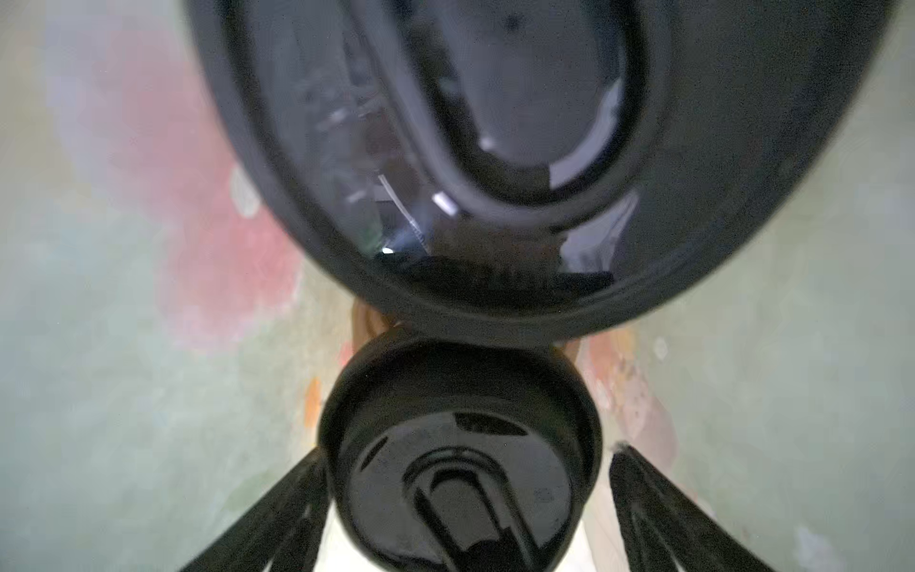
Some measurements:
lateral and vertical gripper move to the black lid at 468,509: 0.000 m to the right, 0.008 m down
